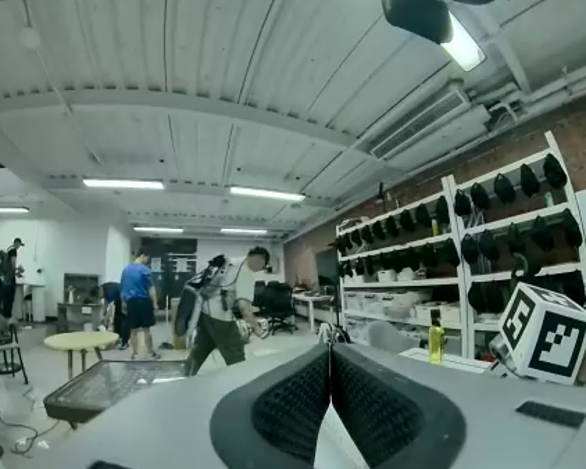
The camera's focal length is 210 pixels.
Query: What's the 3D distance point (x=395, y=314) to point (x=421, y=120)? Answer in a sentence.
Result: The segment joining point (x=395, y=314) and point (x=421, y=120) has a length of 225 cm.
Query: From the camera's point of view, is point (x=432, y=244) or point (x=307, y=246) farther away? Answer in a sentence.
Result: Of point (x=307, y=246) and point (x=432, y=244), the more remote from the camera is point (x=307, y=246).
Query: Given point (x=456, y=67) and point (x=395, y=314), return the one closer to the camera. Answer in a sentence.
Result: Between point (x=395, y=314) and point (x=456, y=67), the nearer to the camera turns out to be point (x=456, y=67).
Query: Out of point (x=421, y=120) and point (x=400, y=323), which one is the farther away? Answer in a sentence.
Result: Seen from the camera, of point (x=421, y=120) and point (x=400, y=323) the further one is point (x=400, y=323).
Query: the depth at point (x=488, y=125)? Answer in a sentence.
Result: The depth at point (x=488, y=125) is 160 cm.
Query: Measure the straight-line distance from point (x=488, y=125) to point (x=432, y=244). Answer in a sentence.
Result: In the real scene, point (x=488, y=125) and point (x=432, y=244) are separated by 157 cm, point to point.
